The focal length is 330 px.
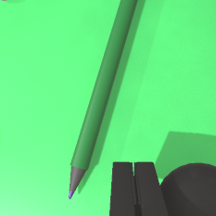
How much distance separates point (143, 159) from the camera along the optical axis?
18.9 cm

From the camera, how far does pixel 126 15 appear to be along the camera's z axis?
196 mm

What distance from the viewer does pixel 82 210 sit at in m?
0.189

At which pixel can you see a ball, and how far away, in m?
(206, 211), 0.139 m

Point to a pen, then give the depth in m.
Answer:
(106, 78), 0.190 m

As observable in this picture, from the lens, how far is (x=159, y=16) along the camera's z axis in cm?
20.3
